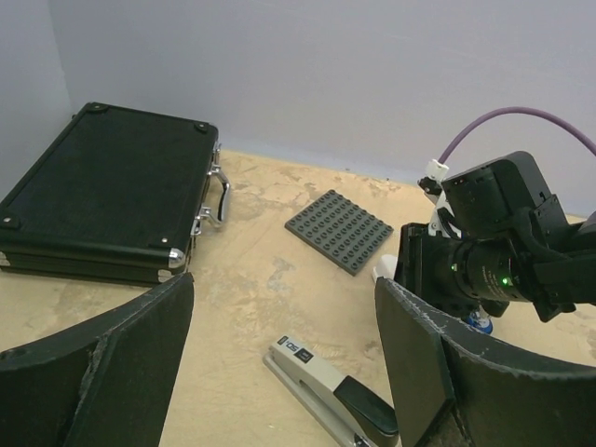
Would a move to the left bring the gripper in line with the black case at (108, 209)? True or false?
true
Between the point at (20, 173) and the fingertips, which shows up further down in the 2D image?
the fingertips
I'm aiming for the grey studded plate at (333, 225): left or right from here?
right
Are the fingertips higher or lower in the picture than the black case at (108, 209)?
lower
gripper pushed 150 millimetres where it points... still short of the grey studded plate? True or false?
true
